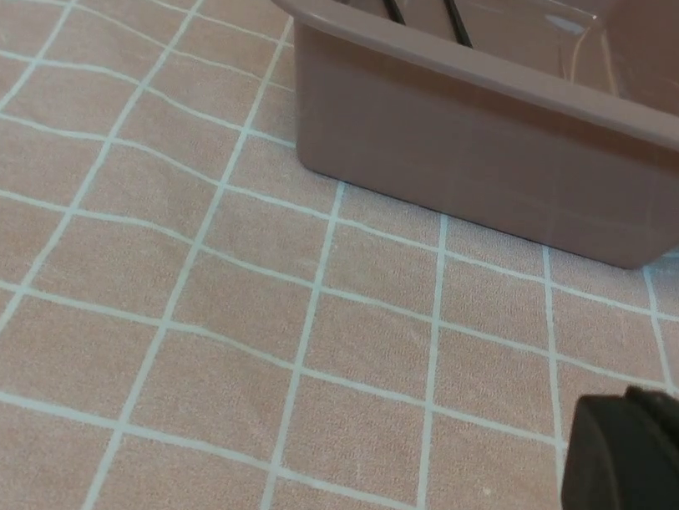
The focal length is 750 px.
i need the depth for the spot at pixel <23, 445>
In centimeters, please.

21.2

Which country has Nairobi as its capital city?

Nairobi is the capital of Kenya.

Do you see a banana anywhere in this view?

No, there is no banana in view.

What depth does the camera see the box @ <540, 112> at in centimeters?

26.7

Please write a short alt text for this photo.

Brown plastic container resting on a checked, slightly wrinkled fabric.

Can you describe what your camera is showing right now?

A brownish plastic bin with dark, thin items inside sits on a peach-coloured cloth with a pale grid pattern, and a dark object shows at the lower right edge.

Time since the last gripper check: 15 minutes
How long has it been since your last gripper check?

It has been 15 minutes since the last gripper check.

